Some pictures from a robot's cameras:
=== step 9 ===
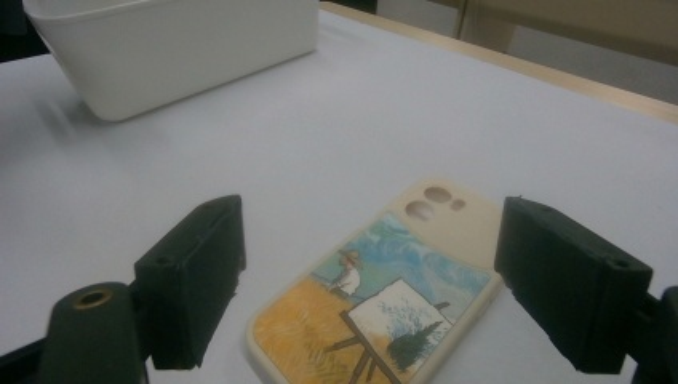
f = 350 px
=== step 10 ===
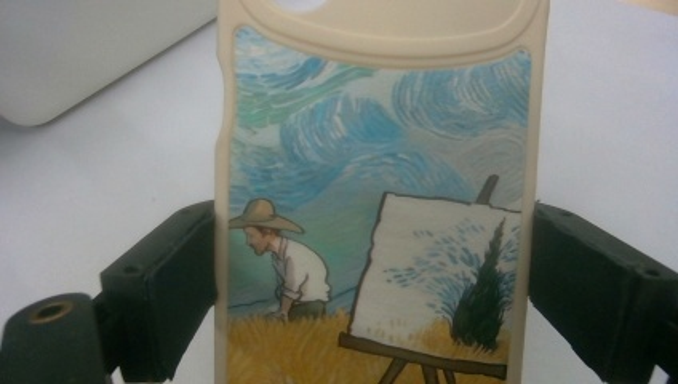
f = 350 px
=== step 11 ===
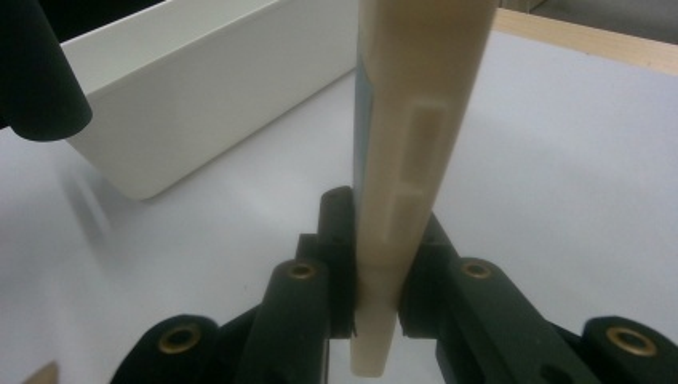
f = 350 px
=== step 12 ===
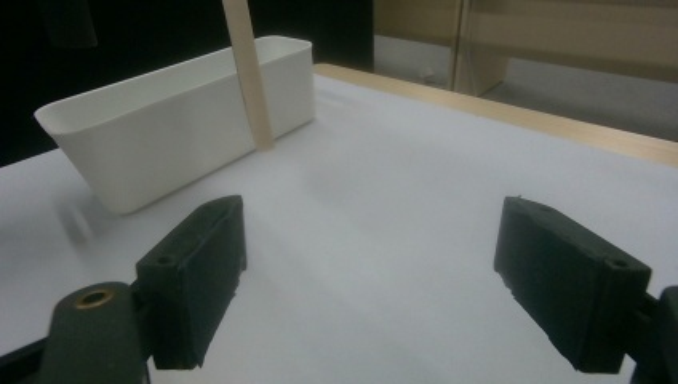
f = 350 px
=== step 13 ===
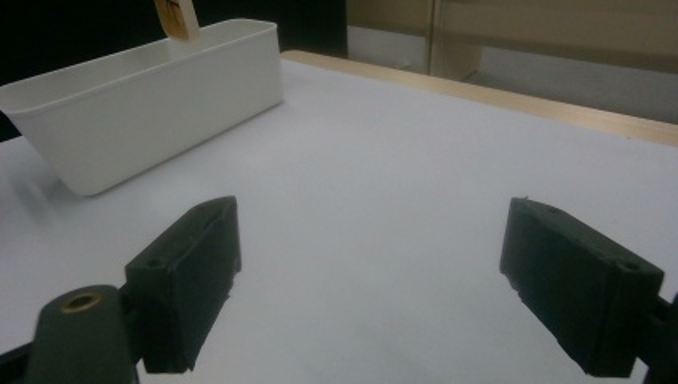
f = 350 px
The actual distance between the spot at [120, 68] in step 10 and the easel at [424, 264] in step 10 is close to 28.8cm.
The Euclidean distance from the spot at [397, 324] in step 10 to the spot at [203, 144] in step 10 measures 19.7cm.
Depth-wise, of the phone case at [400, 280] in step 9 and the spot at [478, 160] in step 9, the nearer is the phone case at [400, 280] in step 9.
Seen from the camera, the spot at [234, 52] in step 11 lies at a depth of 25.1cm.
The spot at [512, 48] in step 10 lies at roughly 7.3cm from the camera.
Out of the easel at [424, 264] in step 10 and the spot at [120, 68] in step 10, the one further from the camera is the spot at [120, 68] in step 10.
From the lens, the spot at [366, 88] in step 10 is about 7.1cm away.
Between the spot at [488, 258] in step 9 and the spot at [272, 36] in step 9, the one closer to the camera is the spot at [488, 258] in step 9.
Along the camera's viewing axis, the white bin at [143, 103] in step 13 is 32.9cm out.
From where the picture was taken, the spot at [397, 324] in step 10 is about 7.4cm away.
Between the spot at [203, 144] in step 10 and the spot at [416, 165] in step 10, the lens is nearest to the spot at [416, 165] in step 10.
